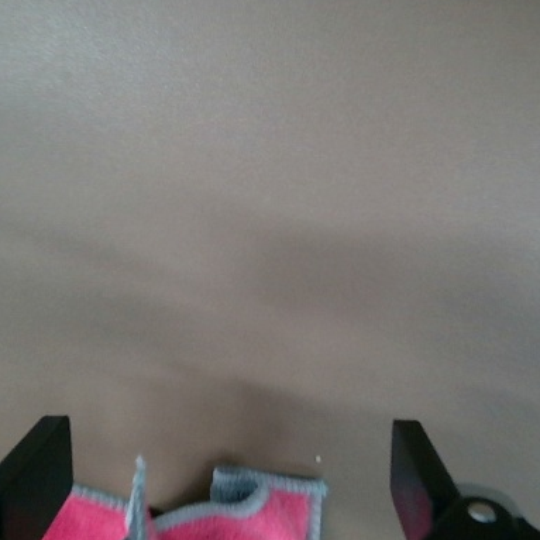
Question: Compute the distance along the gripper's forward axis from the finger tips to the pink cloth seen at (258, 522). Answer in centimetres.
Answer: ~4.4 cm

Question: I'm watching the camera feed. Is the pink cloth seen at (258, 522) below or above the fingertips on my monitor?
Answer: below

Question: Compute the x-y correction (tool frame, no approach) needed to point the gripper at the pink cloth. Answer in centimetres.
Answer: right by 0.6 cm, down by 6.1 cm

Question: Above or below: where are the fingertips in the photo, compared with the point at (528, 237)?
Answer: below

